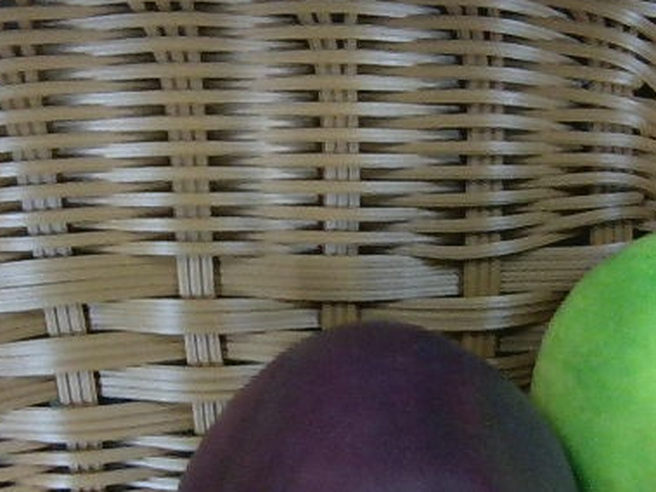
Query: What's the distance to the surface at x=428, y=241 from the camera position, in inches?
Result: Around 7.5 inches.
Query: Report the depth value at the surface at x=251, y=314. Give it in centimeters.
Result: It's 18.8 centimeters away.
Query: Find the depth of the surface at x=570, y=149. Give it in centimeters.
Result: Around 19.4 centimeters.
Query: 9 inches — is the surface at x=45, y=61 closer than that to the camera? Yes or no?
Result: yes
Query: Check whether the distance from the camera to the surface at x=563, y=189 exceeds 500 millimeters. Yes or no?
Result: no
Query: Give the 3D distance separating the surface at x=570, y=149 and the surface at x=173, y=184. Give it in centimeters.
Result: Around 9.4 centimeters.
